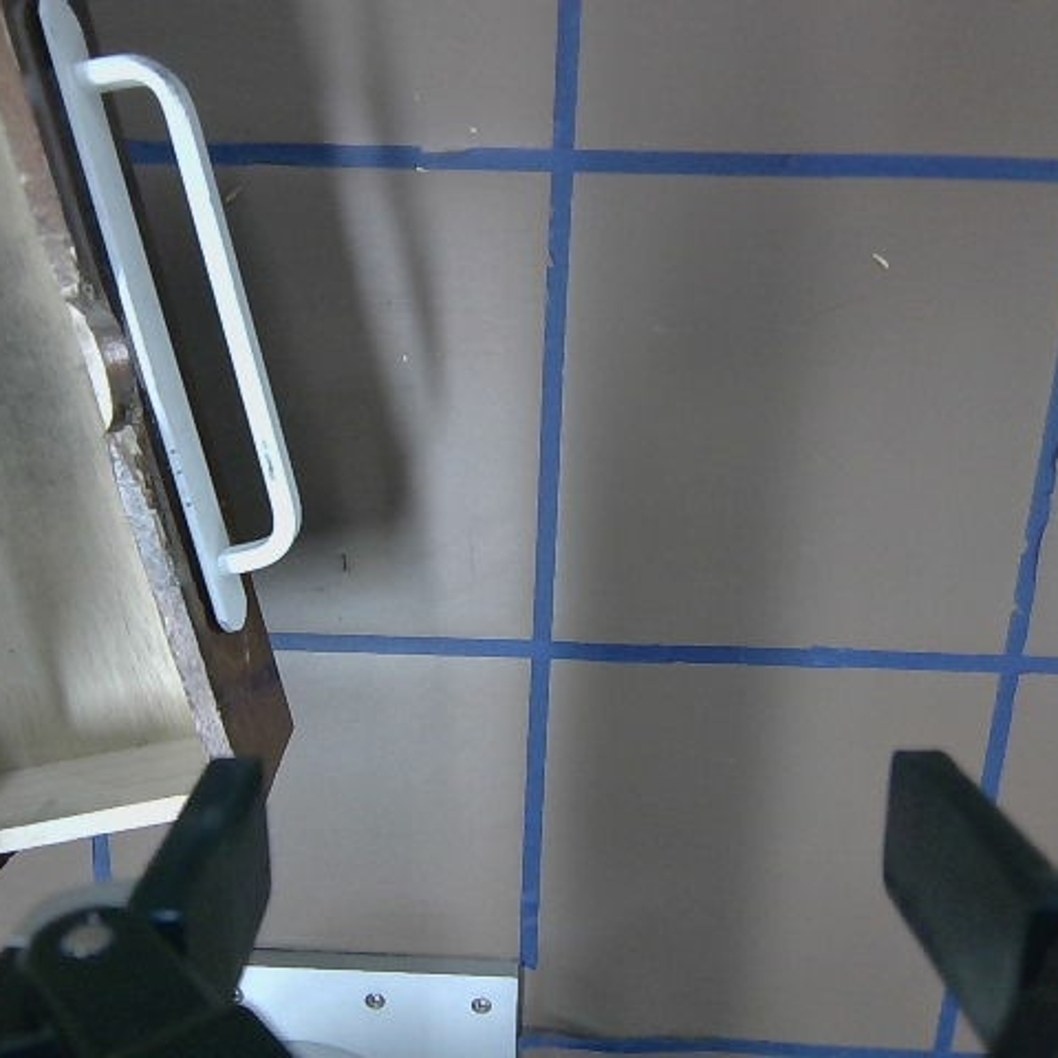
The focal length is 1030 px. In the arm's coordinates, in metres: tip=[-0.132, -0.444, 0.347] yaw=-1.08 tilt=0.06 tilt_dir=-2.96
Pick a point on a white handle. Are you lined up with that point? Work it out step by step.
White handle: pixel (82, 78)
Where the gripper would land: (553, 416)
Error right in the image: about -0.146 m
Error up in the image: about 0.134 m
Image right, in the arm's axes = (cos(yaw), sin(yaw)) = (cos(-1.08), sin(-1.08)) = (0.471, -0.882)
Image up, in the arm's axes = (-sin(yaw), cos(yaw)) = (0.882, 0.471)
Move = error right * image right + error up * image up = -0.146 * (0.471, -0.882) + 0.134 * (0.882, 0.471) = (0.049, 0.192) m
Goal = tip + move = (-0.132, -0.444) + (0.049, 0.192) = (-0.083, -0.252) m
Distance to move = sqrt(0.049^2 + 0.192^2) = 0.198 m
Lined up (within 0.02 m)? 0.198 >= 0.02, so no
